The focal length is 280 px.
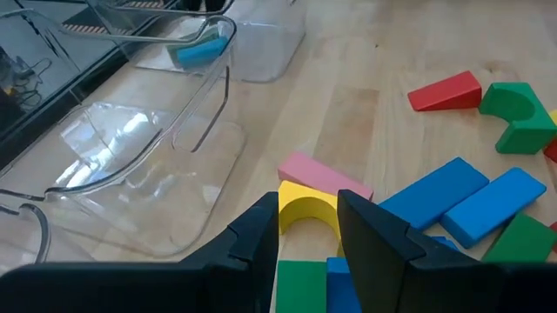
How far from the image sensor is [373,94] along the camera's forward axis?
0.30 meters

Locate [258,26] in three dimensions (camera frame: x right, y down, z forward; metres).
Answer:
(-0.023, -0.136, 0.286)

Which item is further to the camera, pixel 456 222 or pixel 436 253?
pixel 456 222

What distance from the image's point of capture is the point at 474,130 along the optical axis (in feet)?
0.83

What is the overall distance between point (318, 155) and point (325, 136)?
0.91 inches

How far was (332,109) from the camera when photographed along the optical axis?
289 mm

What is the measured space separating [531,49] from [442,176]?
24.1 cm

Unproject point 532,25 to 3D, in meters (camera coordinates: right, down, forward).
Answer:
(0.316, -0.169, 0.352)

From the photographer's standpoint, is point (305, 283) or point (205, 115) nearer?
point (305, 283)

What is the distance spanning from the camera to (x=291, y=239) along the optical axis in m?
0.20

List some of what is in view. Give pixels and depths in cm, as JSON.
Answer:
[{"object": "pink block", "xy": [324, 176], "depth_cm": 21.9}, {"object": "yellow arch", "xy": [306, 209], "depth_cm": 20.4}, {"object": "green block", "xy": [299, 283], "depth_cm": 16.3}]

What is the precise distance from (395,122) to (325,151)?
0.255 ft

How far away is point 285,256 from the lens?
7.78 inches

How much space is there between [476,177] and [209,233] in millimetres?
205

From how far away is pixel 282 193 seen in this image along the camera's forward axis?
0.20 meters

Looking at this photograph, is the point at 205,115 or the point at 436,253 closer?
the point at 436,253

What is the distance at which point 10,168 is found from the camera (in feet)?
0.91

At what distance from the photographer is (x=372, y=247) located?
74 millimetres
